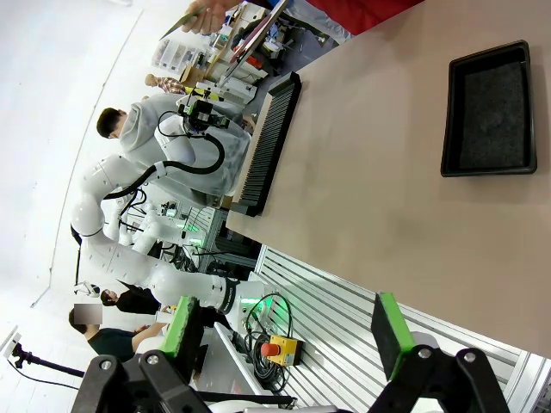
<question>What is the distance between the camera and the spot at pixel (125, 91)? (in centimetres) No need to be exact. Number only.</question>
<answer>456</answer>
<question>Report the depth value at the spot at pixel (496, 157). (in centimetres) No need to be exact. Number only.</question>
<answer>31</answer>
<question>how far is it the spot at pixel (14, 134) to the tray at (490, 107)
(in centimetres) No need to be exact. Number only.</question>
<answer>578</answer>
